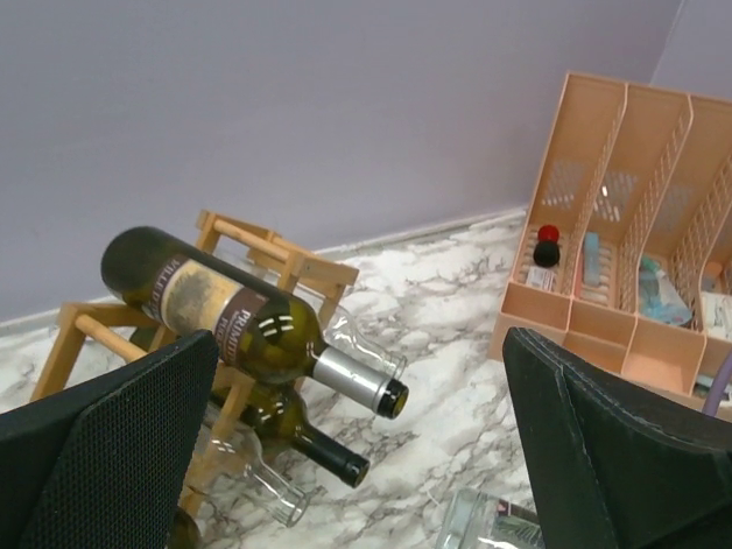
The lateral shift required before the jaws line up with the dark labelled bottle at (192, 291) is 14.3 centimetres left.
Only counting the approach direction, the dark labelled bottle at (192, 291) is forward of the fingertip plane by 16.7 centimetres.
